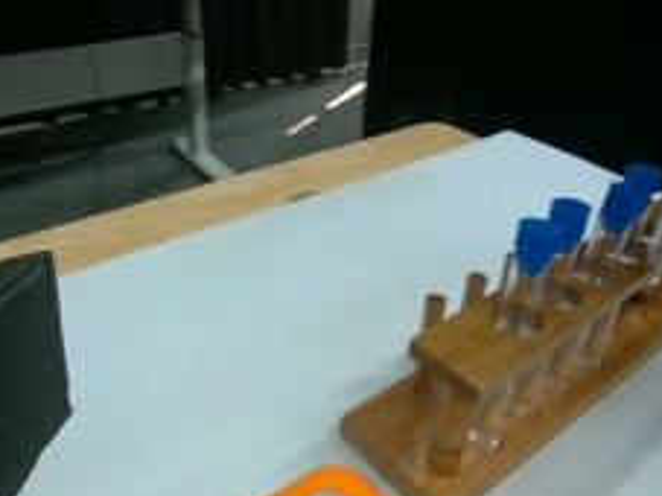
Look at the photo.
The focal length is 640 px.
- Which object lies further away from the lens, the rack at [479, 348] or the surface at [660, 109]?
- the surface at [660, 109]
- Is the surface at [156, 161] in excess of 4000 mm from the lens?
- no
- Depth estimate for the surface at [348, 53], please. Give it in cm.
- 293.9 cm
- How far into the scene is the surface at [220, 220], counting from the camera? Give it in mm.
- 525 mm
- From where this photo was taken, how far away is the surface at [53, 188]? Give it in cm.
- 182.2 cm
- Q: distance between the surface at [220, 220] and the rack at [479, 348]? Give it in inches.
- 12.7 in
